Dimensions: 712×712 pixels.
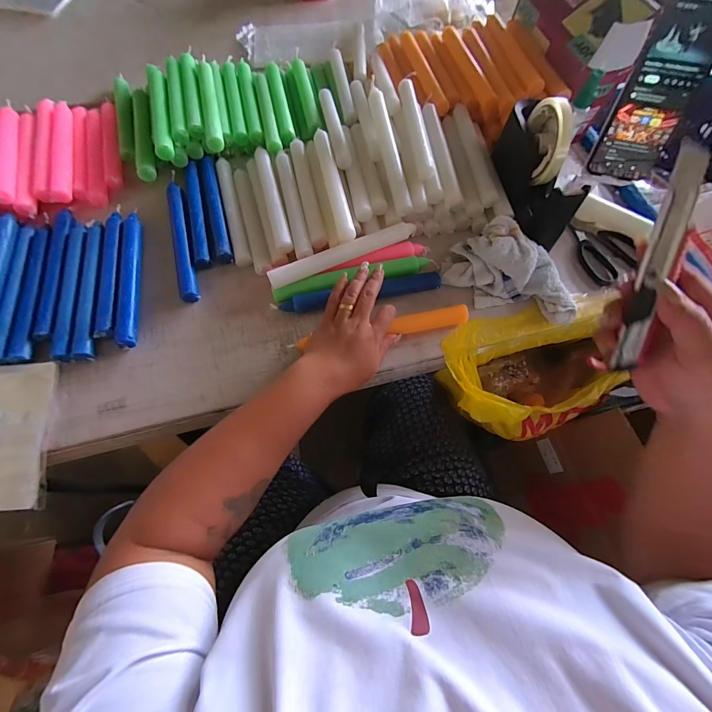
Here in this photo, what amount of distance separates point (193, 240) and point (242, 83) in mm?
326

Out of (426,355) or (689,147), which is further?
(689,147)

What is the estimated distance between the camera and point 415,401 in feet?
1.92

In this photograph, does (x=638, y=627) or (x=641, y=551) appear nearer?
(x=638, y=627)

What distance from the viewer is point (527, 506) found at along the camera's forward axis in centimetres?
63.8

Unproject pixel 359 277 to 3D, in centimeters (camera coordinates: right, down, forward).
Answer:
(0.4, -9.0, 38.4)

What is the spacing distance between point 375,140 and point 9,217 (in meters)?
0.50

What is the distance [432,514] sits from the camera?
0.871 ft

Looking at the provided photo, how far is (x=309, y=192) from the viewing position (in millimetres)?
464

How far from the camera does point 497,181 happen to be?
1.521ft

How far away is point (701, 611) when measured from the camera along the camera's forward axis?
8.32 inches

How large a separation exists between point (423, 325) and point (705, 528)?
31.0cm

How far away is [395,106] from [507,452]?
64.4 cm

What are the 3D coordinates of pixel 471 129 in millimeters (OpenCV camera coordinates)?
(170, -333, 493)

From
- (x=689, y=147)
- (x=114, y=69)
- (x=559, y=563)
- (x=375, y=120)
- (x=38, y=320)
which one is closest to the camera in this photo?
(x=559, y=563)

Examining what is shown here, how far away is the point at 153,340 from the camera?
41.2cm

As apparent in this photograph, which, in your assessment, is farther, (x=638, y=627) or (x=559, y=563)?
(x=559, y=563)

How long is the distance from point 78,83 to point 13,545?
0.86m

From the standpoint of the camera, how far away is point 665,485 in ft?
0.98

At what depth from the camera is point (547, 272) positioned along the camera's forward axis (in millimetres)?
420

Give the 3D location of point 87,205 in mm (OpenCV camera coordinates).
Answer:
(-386, -217, 482)

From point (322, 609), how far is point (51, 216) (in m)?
0.59

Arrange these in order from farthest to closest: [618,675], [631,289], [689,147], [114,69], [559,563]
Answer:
1. [689,147]
2. [114,69]
3. [631,289]
4. [559,563]
5. [618,675]
